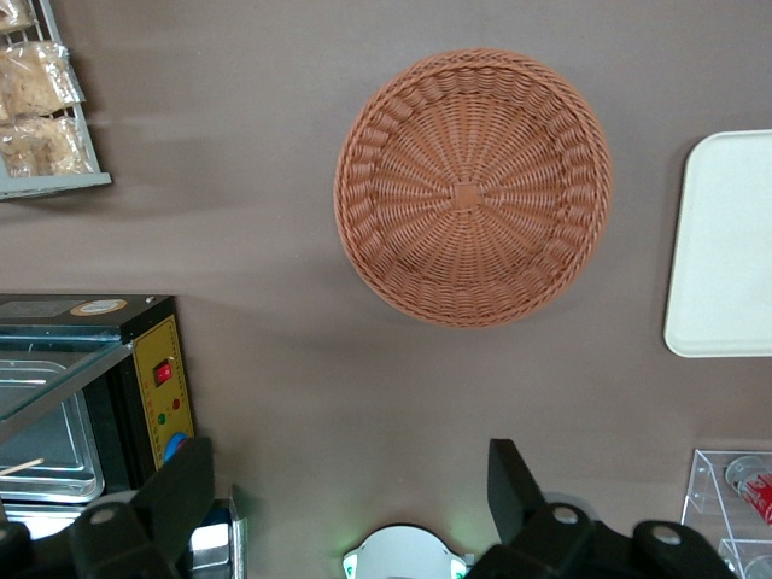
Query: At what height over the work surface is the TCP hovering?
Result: The tips are 43 cm up.
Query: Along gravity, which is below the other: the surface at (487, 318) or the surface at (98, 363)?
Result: The surface at (487, 318) is lower.
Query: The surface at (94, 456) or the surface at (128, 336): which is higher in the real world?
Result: The surface at (94, 456) is higher.
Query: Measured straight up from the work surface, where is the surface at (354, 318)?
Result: It's 0 cm up.
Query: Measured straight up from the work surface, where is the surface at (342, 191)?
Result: It's 5 cm up.
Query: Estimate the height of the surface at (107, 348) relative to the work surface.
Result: Its height is 13 cm.
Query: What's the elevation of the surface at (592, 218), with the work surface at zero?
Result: Its height is 6 cm.
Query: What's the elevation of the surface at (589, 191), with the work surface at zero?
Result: Its height is 5 cm.
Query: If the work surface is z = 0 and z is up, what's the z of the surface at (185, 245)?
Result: Its height is 0 cm.
